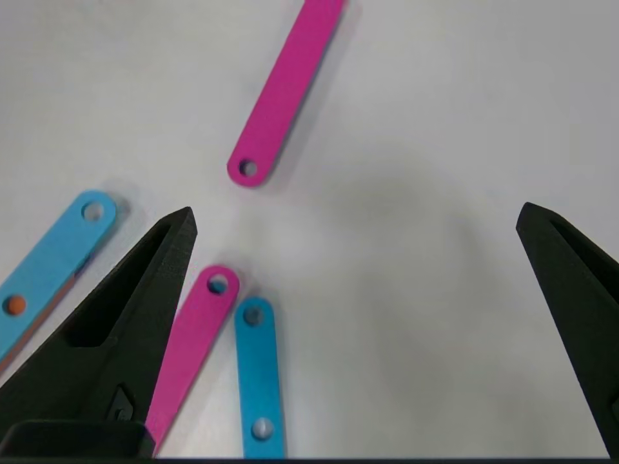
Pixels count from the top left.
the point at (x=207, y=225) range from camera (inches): 8.2
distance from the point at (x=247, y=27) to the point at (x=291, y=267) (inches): 5.3
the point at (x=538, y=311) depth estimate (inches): 8.7
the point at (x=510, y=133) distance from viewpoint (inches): 9.5
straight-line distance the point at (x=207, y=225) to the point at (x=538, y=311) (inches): 7.1
